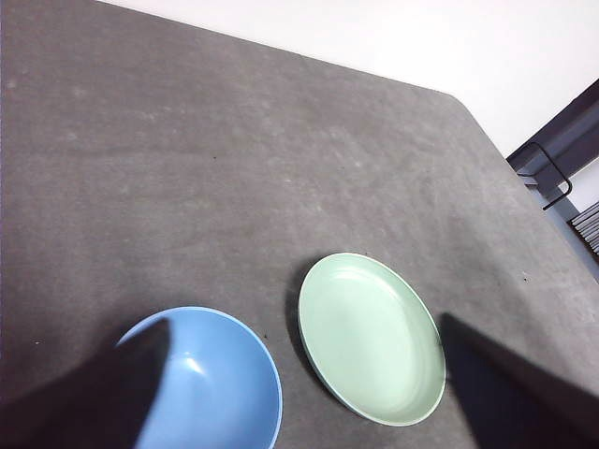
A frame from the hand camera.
Prompt: whats the distance gripper tips -> the bowl at (211,378)
Report lengths in millimeters. Just the number.
Response: 274

